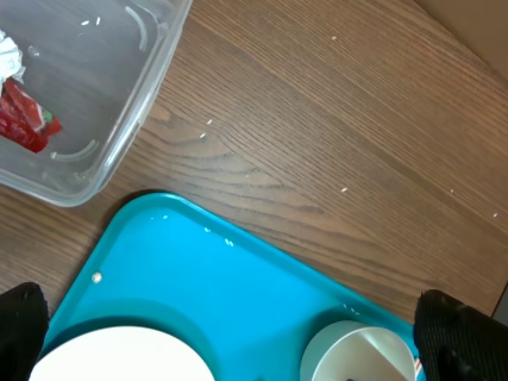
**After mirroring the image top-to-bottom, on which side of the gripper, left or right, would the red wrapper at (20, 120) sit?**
Left

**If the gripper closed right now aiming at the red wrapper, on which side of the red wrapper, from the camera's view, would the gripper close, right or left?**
Right

